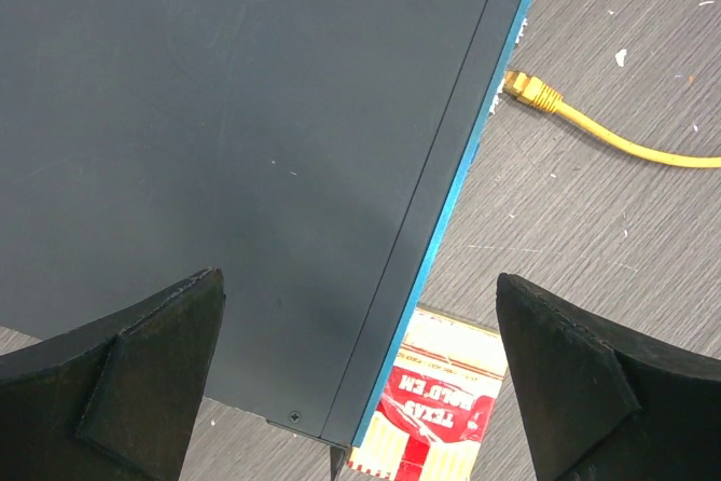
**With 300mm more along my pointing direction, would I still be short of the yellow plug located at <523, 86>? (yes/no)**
no

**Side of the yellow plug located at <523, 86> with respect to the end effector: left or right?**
right

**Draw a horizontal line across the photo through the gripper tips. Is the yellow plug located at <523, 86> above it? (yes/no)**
yes

